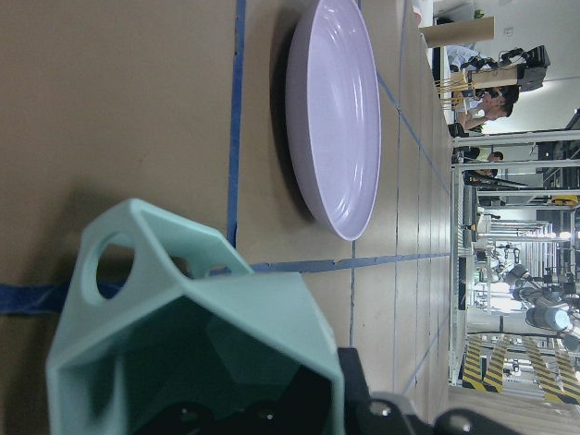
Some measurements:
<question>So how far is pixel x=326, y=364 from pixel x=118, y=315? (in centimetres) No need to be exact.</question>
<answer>6 centimetres</answer>
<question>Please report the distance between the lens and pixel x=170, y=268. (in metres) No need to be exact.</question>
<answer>0.12 metres.</answer>
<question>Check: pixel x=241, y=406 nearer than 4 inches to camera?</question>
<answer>no</answer>
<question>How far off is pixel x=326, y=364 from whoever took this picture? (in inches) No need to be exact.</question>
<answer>It's roughly 5 inches from the lens.</answer>
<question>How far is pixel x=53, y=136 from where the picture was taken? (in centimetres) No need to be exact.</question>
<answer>About 14 centimetres.</answer>
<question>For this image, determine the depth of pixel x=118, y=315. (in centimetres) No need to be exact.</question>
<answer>Approximately 12 centimetres.</answer>
